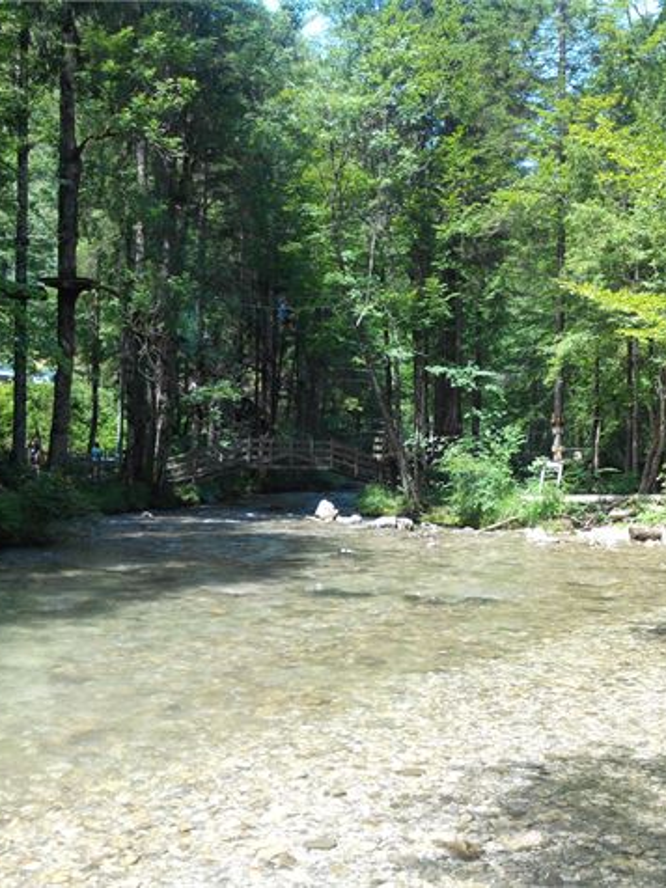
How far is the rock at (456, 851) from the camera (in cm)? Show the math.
Opposite edges: (435, 842), (482, 854)
Physical size ≈ 23.1 cm
Size in the image = √((482 − 435)² + (854 − 842)²) = 49 px
Focal length ≈ 830 px
Depth = focal length × physical size ÷ size in the image = 830 × 23.1 ÷ 49 = 391.3 cm
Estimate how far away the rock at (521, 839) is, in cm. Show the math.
Opposite edges: (498, 846), (543, 837)
Physical size ≈ 22.6 cm
Size in the image = √((543 − 498)² + (846 − 837)²) = 46 px
Depth = focal length × physical size ÷ size in the image = 830 × 22.6 ÷ 46 = 407.8 cm
